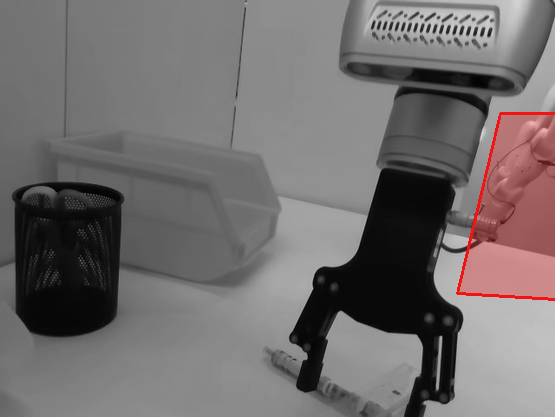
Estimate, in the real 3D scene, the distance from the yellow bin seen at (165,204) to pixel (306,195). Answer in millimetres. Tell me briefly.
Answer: They're about 438 mm apart.
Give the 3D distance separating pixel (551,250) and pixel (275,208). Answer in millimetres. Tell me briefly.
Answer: 2171 mm
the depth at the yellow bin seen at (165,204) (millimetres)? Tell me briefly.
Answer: I'd say 518 mm.
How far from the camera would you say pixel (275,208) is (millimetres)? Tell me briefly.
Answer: Depth: 619 mm.
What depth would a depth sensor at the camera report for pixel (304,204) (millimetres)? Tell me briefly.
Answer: About 900 mm.
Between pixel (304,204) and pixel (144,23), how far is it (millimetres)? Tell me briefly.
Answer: Roughly 390 mm.
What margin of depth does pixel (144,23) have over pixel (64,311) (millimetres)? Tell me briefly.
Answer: Depth difference is 251 mm.
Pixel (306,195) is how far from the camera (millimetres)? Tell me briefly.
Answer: Its depth is about 924 mm.
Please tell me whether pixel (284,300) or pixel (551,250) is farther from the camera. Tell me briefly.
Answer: It would be pixel (551,250).
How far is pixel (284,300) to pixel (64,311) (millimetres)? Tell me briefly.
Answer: It comes to 211 mm.
